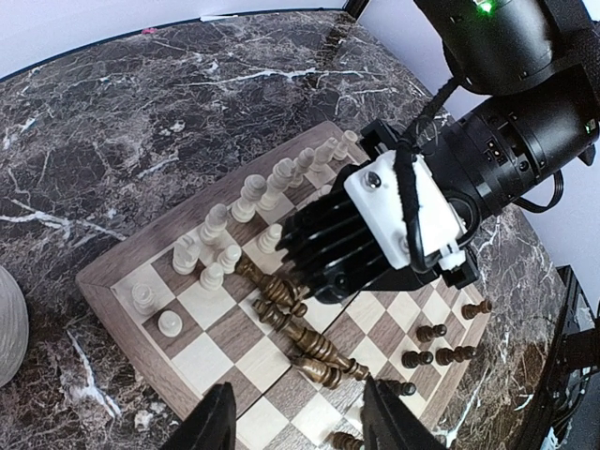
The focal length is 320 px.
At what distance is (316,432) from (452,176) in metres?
0.190

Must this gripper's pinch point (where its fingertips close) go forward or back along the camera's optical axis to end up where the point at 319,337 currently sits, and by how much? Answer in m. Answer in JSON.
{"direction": "forward", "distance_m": 0.121}

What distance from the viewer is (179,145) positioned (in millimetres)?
283

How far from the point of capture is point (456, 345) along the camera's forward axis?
0.274 metres

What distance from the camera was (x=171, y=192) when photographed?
0.262m

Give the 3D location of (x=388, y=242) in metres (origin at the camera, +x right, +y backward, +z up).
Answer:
(0.032, -0.103, -0.005)

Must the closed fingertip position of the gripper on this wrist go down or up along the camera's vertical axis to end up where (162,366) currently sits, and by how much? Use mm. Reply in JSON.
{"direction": "down", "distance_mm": 36}

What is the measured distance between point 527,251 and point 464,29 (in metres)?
0.480

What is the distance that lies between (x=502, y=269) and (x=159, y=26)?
597 mm

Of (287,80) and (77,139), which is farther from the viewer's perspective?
(287,80)

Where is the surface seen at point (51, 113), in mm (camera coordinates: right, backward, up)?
(-239, -243, 111)

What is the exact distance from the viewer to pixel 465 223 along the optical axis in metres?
0.146

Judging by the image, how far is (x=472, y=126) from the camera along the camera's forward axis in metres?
0.146

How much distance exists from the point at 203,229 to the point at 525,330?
0.447 m

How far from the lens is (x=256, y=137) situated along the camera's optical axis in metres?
0.320

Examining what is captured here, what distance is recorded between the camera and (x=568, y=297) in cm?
44.8

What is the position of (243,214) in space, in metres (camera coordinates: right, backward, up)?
(-0.036, -0.238, 0.009)

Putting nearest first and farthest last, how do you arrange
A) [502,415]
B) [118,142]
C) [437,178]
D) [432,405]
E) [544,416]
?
[437,178]
[432,405]
[118,142]
[502,415]
[544,416]

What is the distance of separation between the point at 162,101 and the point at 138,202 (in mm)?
120

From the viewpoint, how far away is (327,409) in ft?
0.682

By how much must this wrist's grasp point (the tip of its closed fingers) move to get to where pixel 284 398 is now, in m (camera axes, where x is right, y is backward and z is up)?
(-0.008, -0.109, -0.065)

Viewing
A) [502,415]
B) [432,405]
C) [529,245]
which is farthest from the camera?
[529,245]

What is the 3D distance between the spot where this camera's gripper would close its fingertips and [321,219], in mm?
59

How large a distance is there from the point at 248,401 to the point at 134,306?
0.099 metres

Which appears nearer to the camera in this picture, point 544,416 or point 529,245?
point 544,416

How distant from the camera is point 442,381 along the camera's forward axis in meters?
0.252

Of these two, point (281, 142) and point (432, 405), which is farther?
point (281, 142)
